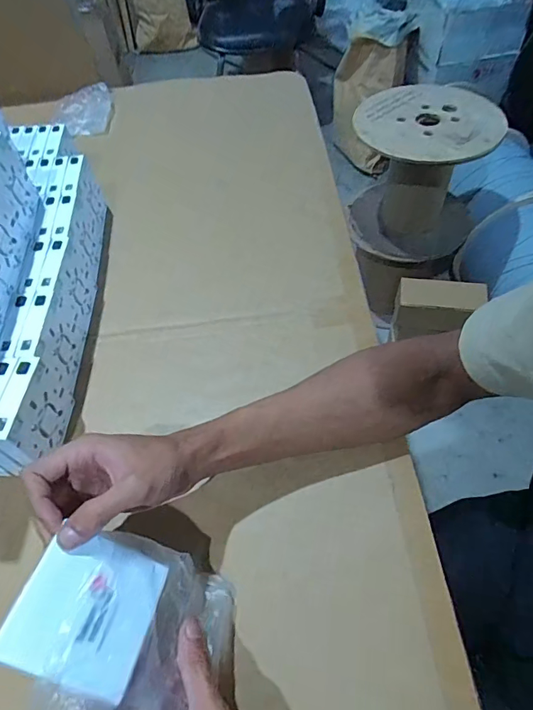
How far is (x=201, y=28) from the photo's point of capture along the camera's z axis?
1.804 meters

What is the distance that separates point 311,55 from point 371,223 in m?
1.411

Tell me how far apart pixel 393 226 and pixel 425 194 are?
10.8cm

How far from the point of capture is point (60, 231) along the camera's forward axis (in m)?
0.530

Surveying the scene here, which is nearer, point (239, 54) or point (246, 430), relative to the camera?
point (246, 430)

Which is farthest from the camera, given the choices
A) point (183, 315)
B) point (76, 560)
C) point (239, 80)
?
point (239, 80)

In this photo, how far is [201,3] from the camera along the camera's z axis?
1.815 metres

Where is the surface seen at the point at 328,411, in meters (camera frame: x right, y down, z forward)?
(0.054, 0.050, 0.389)

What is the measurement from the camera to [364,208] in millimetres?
1304

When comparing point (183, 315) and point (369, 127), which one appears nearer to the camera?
point (183, 315)

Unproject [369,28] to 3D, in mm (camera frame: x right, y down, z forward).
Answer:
(361, -1145, 1564)

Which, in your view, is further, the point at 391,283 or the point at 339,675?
the point at 391,283

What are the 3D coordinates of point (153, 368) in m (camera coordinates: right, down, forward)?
(-0.129, 0.015, 0.509)

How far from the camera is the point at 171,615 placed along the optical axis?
323 mm

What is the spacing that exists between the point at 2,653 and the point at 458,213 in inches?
51.30

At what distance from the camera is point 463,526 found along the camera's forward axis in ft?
1.614

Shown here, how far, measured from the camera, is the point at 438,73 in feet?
5.393

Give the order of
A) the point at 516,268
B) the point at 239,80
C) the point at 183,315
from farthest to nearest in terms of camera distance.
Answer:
the point at 516,268 > the point at 239,80 > the point at 183,315

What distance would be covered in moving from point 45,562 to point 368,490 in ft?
0.875

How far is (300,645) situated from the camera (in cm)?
34.5

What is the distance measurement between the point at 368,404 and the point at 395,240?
90.9 centimetres

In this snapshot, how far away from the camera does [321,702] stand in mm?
325

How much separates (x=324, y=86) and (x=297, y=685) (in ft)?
8.364
